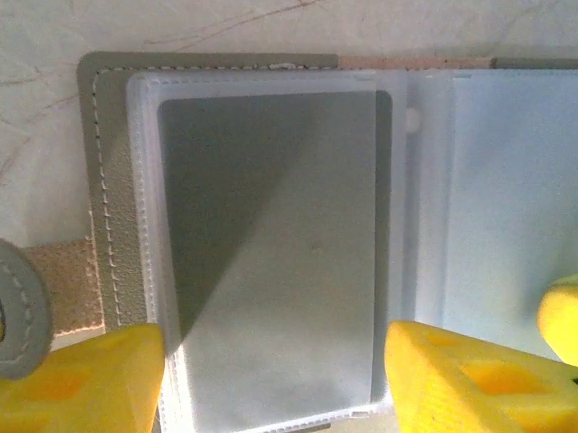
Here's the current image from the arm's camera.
To drag the snap strap at 1,302 away from the grey-teal credit card at 271,244, should I pull it rightward in the picture?
Answer: no
To shift a digital zoom from framing the snap strap at 1,302 to framing the grey-teal credit card at 271,244, which horizontal direction must the view pan in the image, right or left?
Answer: right
Does the snap strap at 1,302 fall short of being as far from the camera as the grey-teal credit card at 271,244?
Answer: yes
